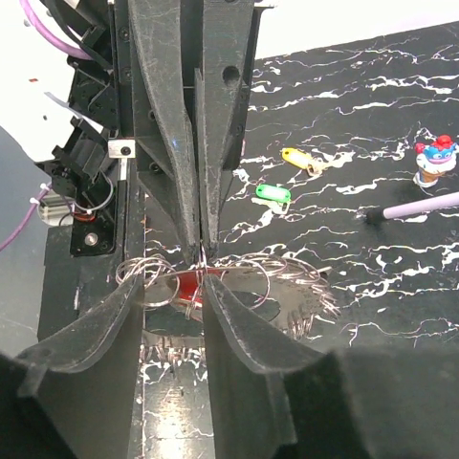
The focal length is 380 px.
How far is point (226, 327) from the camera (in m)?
0.090
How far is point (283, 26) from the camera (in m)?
0.641
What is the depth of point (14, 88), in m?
0.398
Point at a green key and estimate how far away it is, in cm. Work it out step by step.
Position in the image: (266, 191)
Edge pixels: (256, 189), (289, 197)
Size in the image = sqrt((289 - 256)**2 + (197 - 189)**2) = 34 px
True size ~ 4.8 cm
Distance from the camera = focal length * true size / size in the image = 380 * 4.8 / 34 = 53.6 cm
